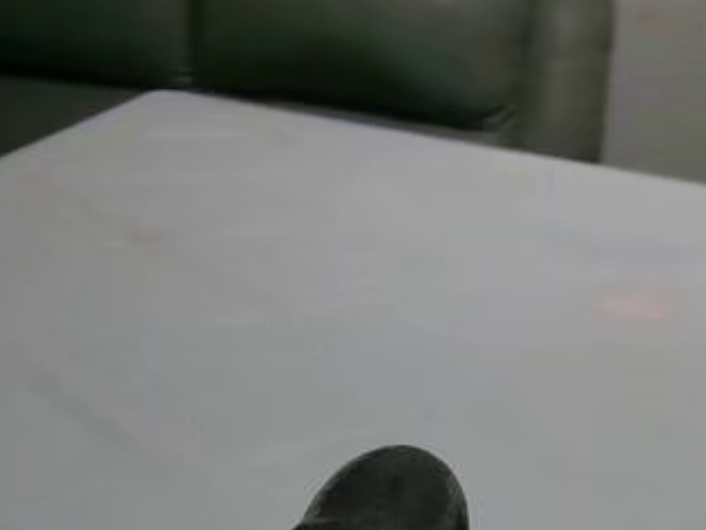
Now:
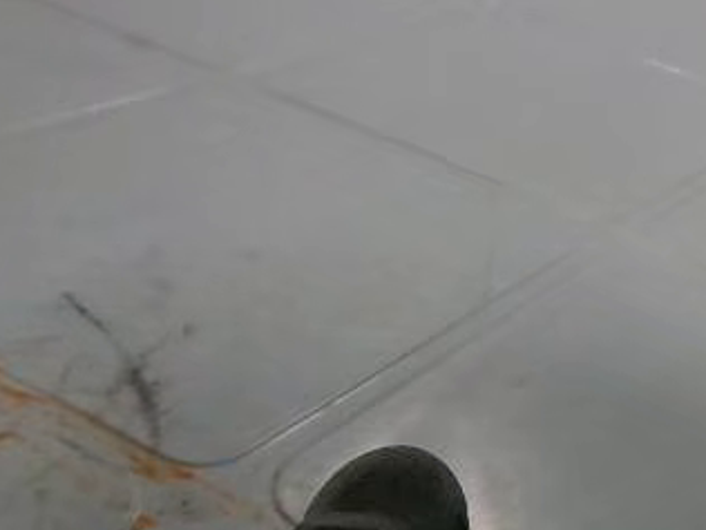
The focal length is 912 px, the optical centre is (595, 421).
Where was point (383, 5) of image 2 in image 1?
[258, 313]
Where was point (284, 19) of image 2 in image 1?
[174, 321]
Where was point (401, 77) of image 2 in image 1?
[222, 364]
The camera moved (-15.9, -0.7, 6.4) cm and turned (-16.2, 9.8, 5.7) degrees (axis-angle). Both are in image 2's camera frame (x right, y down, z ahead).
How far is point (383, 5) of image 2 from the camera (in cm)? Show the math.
In image 1: (258, 313)
Lens distortion: small
Without the rotation = (258, 313) rotated by (16.2, -9.8, -5.7) degrees = (6, 62)
Parallax in x = 6 - 383 = -377 px
Pixels from centre = 6 - 595 = -589 px
Depth = (focal length × move right - pixels from centre × move ahead) / parallax = (912 × (-15.9) - (-589) × 6.4) / (-377) = (-14500.8 - (-3769.6)) / (-377) = -10731.2 / (-377) = 28.5 cm
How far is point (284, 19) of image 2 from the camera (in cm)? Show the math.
In image 1: (174, 321)
Lens distortion: small
Without the rotation = (174, 321) rotated by (16.2, -9.8, -5.7) degrees = (-99, 78)
Parallax in x = -99 - 284 = -383 px
Pixels from centre = -99 - 595 = -694 px
Depth = (focal length × move right - pixels from centre × move ahead) / parallax = (912 × (-15.9) - (-694) × 6.4) / (-383) = (-14500.8 - (-4441.6)) / (-383) = -10059.2 / (-383) = 26.3 cm
